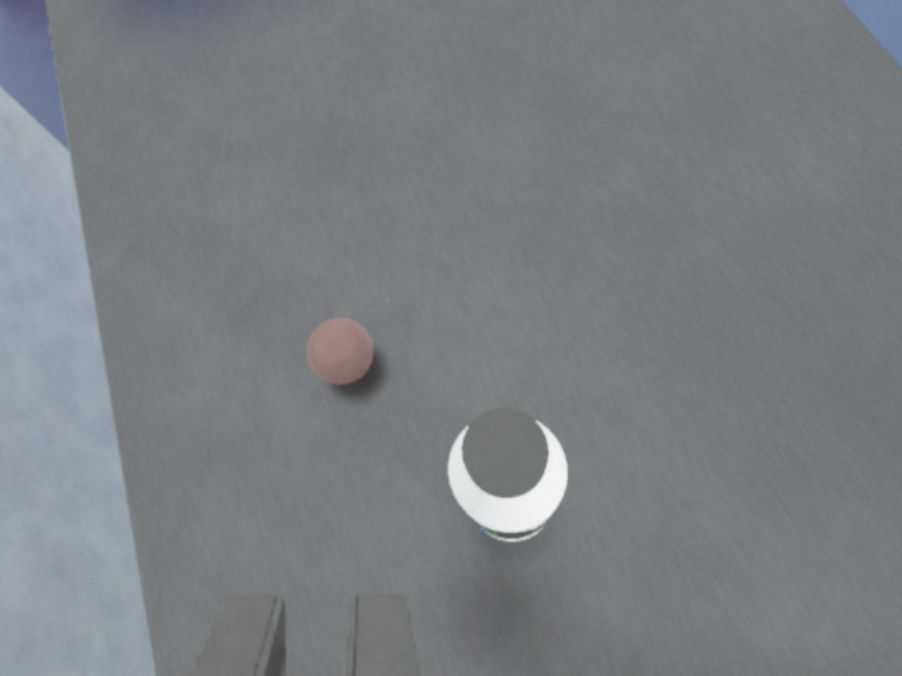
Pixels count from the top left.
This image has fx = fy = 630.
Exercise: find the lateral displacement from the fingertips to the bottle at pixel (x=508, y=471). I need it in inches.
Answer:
right 2.2 in
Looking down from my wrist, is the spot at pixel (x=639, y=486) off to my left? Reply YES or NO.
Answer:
NO
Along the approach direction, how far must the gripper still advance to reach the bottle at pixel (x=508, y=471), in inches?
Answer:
about 3.7 in
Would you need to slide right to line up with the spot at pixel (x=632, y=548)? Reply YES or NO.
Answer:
YES
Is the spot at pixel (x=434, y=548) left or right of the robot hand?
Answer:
right
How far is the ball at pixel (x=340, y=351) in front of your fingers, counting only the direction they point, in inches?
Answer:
about 9.7 in
